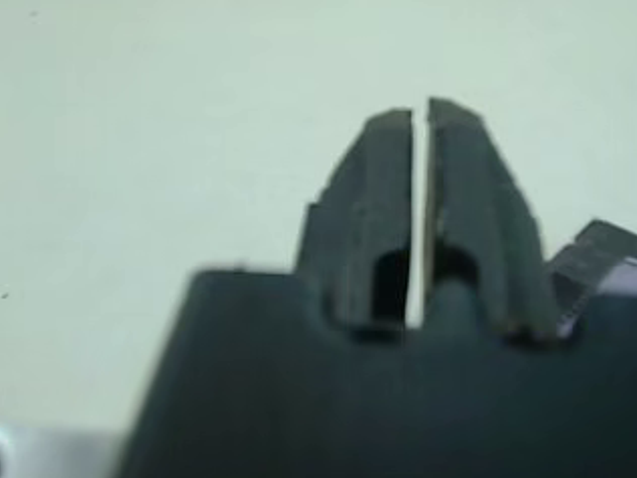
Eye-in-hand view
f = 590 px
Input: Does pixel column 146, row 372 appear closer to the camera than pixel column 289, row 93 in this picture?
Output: yes
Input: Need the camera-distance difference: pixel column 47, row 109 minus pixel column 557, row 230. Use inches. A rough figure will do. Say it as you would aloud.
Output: six inches
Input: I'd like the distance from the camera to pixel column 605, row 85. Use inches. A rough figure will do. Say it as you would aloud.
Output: thirteen inches
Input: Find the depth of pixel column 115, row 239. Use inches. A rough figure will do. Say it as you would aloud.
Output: ten inches
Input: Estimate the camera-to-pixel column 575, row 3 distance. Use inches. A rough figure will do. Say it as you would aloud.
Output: eighteen inches
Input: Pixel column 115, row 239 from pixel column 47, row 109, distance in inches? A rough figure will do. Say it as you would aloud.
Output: six inches
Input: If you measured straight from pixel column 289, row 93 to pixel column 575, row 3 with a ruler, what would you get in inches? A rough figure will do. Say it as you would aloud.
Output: eleven inches
